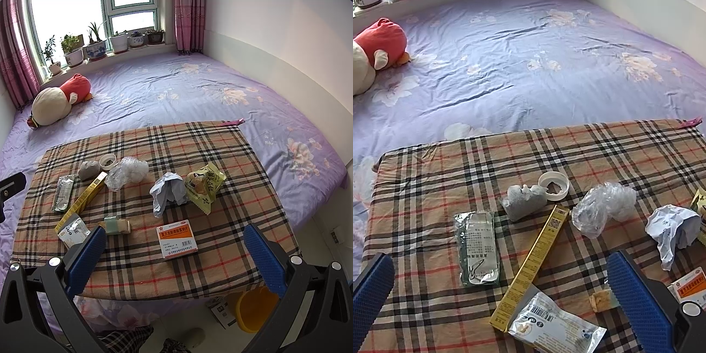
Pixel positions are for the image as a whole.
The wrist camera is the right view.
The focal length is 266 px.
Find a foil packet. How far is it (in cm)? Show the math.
Position in the image: (479, 247)
Opposite edges: (458, 251), (497, 246)
Apparent span = sqrt((497 - 458)^2 + (251 - 246)^2) = 39 px
Physical span: about 4.3 cm
Depth = focal length * physical span / apparent span = 266 * 4.3 / 39 = 29.3 cm
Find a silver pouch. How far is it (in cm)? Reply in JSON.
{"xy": [556, 329], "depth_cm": 21.2}
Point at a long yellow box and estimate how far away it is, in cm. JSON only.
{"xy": [535, 262], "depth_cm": 26.0}
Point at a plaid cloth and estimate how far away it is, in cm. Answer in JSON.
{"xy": [632, 150], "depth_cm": 37.3}
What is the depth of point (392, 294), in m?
0.252
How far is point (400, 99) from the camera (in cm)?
88.1
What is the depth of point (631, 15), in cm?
119.9
